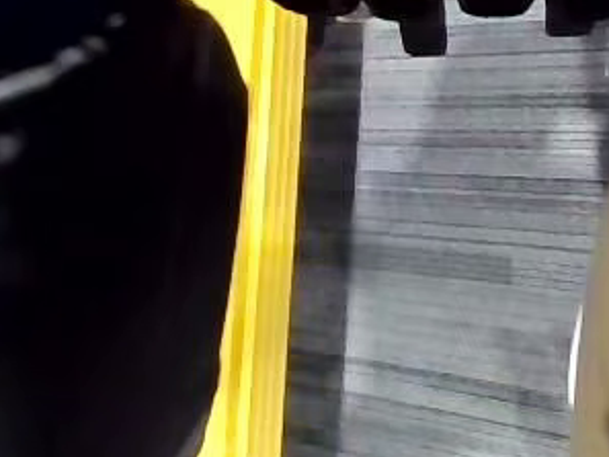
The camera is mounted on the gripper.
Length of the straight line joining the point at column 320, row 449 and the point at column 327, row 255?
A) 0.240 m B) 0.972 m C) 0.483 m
A
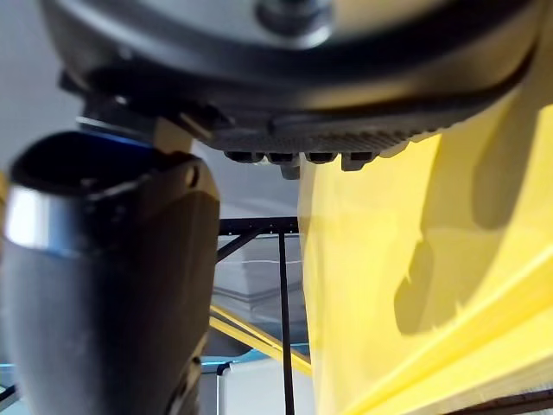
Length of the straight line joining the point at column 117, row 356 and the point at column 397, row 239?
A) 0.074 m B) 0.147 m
B
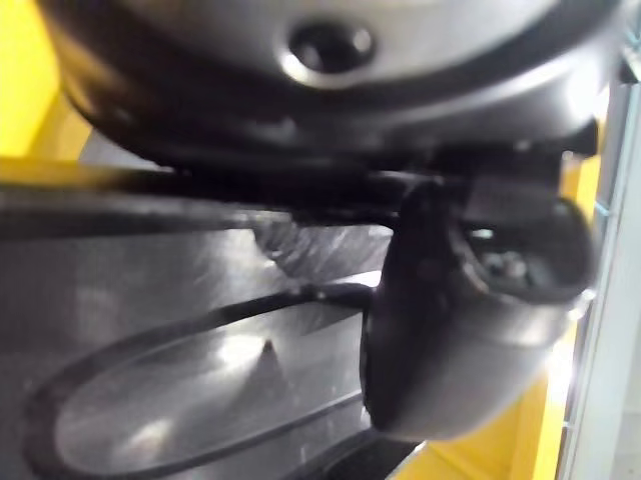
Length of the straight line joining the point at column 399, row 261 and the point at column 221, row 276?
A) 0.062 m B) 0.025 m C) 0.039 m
C
